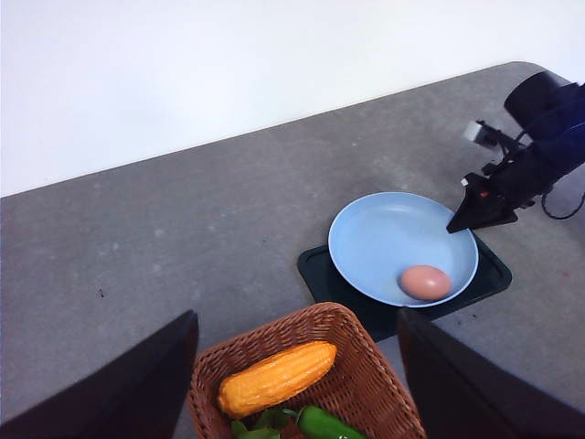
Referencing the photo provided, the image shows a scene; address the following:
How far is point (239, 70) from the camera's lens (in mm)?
774

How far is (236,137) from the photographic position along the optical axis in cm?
85.5

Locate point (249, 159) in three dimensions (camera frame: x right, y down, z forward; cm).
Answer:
(-10.6, -11.5, 79.9)

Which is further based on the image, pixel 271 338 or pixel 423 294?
pixel 423 294

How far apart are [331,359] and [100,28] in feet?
1.92

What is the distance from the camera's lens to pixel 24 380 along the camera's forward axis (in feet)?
1.61

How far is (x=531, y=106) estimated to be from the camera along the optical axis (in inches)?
19.80

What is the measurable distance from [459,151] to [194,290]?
1.843 ft

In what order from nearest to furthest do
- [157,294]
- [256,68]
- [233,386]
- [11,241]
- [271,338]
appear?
[233,386] < [271,338] < [157,294] < [11,241] < [256,68]

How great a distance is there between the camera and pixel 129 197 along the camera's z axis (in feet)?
2.39

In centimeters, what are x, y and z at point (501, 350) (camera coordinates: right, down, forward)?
(24.1, 16.1, 51.0)

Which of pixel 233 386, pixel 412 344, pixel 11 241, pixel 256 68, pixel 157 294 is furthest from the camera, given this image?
pixel 256 68

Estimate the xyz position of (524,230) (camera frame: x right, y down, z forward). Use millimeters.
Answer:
(347, 19, 659)

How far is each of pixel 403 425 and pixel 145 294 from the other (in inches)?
14.71

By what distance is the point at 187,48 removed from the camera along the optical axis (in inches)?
27.86

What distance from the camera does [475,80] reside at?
40.11 inches

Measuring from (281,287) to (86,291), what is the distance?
0.893 ft

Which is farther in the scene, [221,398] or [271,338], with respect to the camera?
[271,338]

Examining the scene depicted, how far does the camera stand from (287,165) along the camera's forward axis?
2.579ft

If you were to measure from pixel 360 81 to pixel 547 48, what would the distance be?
23.23 inches

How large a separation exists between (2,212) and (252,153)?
0.44 m

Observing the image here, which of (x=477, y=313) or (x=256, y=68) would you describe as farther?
(x=256, y=68)

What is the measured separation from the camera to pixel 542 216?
68.2 centimetres
